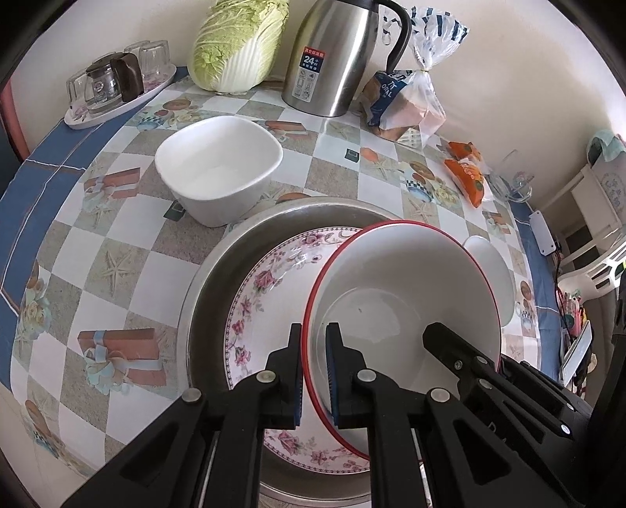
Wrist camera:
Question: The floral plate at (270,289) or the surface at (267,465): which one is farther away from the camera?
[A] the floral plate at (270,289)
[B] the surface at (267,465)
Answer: A

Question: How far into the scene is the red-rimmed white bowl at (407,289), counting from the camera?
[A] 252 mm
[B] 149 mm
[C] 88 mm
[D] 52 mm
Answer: B

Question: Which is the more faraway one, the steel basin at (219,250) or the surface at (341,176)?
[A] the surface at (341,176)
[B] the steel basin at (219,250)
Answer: A

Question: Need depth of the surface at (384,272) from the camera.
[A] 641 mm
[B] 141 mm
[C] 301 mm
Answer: B

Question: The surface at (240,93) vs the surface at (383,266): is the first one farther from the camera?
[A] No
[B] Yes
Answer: B

